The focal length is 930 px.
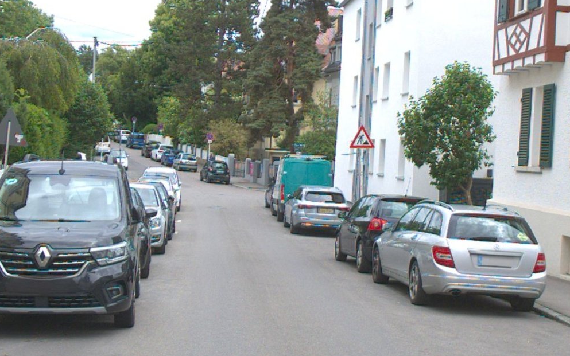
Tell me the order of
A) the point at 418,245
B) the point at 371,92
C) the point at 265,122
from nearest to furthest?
the point at 418,245, the point at 371,92, the point at 265,122

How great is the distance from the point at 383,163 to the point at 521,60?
1561 cm

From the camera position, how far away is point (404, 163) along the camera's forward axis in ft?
104

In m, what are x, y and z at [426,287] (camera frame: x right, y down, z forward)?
(2.00, 1.48, 13.12)

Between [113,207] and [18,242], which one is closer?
[18,242]

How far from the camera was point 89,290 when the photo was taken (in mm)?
9192

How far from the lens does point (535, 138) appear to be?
64.6 ft

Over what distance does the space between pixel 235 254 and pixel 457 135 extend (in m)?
8.88

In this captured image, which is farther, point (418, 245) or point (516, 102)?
point (516, 102)

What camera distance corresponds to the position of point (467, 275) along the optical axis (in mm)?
12503

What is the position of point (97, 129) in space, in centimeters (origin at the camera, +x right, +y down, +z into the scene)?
(-827, -204, 4067)

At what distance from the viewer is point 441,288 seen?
41.7 ft

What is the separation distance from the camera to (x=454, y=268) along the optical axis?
12579 millimetres

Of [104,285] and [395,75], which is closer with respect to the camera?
[104,285]

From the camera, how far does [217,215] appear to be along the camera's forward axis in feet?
120

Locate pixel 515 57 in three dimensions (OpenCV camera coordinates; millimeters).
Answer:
(4944, -2478, 19985)

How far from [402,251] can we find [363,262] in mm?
3345

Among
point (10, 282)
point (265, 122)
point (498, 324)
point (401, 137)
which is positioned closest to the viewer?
point (10, 282)

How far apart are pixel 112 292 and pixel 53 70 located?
83.9 ft

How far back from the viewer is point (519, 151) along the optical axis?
20.6 m

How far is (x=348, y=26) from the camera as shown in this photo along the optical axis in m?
44.4

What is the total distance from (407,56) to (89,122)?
14338 millimetres

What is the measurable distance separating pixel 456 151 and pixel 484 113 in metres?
1.32
